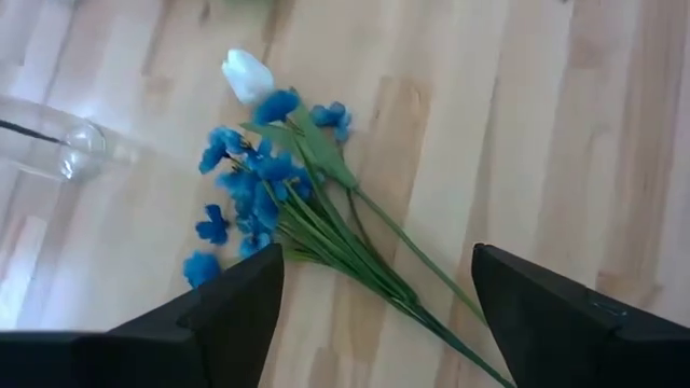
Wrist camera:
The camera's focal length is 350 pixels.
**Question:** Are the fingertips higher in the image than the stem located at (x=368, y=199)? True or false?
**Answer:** false

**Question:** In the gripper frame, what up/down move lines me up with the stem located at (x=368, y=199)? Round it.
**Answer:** down by 4 centimeters

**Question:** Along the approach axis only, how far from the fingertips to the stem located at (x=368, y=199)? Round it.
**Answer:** 15 centimeters

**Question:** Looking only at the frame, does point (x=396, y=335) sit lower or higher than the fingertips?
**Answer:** lower

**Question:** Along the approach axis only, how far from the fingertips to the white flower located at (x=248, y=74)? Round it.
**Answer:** 18 centimeters

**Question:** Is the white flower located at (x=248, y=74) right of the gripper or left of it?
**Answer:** left

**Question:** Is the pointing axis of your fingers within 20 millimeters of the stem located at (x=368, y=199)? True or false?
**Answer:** false

